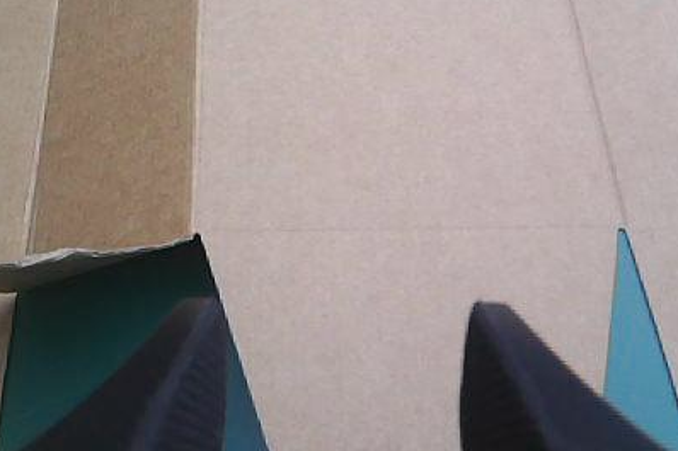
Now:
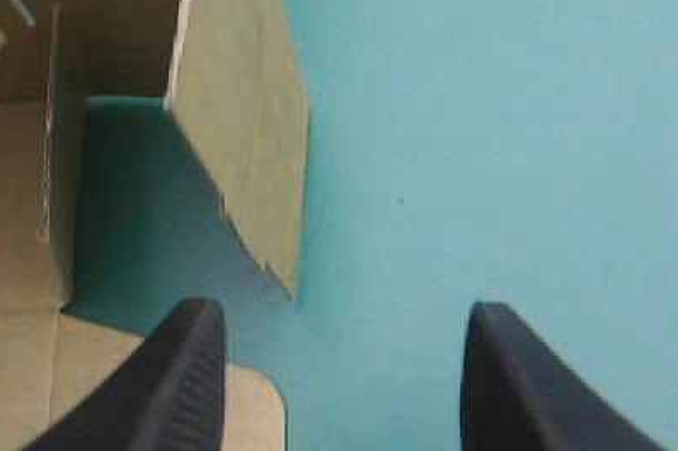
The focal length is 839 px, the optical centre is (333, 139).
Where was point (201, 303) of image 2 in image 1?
on the gripper
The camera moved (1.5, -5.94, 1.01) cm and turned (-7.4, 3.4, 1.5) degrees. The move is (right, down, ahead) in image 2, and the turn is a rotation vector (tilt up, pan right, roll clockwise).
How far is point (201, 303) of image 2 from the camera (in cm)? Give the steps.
In image 1: it moves with the camera, so can't triangulate
Depth by eye: about 11.5 cm
